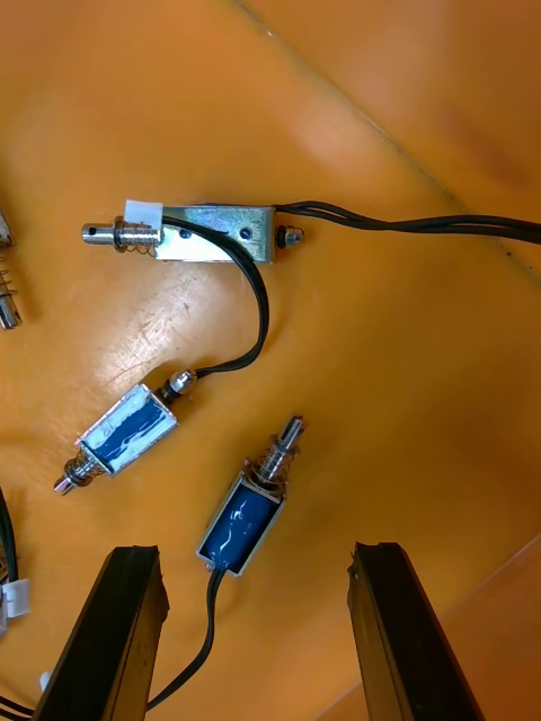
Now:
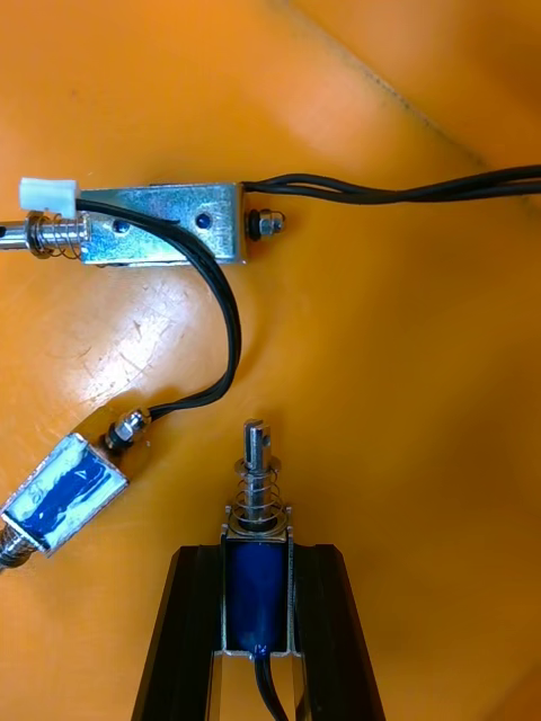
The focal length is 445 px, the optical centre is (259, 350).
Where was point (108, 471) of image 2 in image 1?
[164, 413]
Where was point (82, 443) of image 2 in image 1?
[146, 392]
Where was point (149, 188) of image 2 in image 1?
[207, 207]
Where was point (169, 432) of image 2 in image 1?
[207, 388]
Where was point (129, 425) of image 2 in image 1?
[180, 380]
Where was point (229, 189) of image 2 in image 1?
[265, 212]
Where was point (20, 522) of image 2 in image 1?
[93, 449]
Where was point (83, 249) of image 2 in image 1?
[155, 248]
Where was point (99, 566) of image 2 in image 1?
[144, 491]
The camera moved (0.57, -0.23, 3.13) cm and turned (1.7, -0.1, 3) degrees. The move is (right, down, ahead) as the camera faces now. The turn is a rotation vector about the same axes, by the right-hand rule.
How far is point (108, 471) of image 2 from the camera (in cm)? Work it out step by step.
Same point in image 1: (164, 413)
Lens distortion: small
Corrected for the turn = (164, 413) rotated by (-1.7, 0.1, -3) degrees = (168, 431)
Disparity in x = 168 - 108 = 60 px
Pixels from centre = 168 - 259 = -91 px
Depth = (focal length * move right - pixels from centre * move ahead) / disparity = (445 * 0.57 - (-91) * 3.13) / 60 = (253.65 - (-284.83)) / 60 = 538.48 / 60 = 9.0 cm
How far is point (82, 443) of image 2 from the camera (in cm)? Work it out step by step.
Same point in image 1: (146, 392)
Lens distortion: small
Corrected for the turn = (146, 392) rotated by (-1.7, 0.1, -3) degrees = (149, 411)
Disparity in x = 149 - 82 = 67 px
Pixels from centre = 149 - 259 = -110 px
Depth = (focal length * move right - pixels from centre * move ahead) / disparity = (445 * 0.57 - (-110) * 3.13) / 67 = (253.65 - (-344.3)) / 67 = 597.95 / 67 = 8.9 cm
